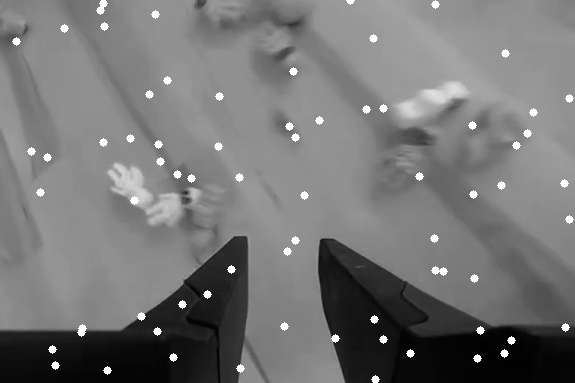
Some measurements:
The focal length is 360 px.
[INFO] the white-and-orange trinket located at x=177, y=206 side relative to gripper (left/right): left
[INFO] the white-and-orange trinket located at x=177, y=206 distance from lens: 7.9 inches
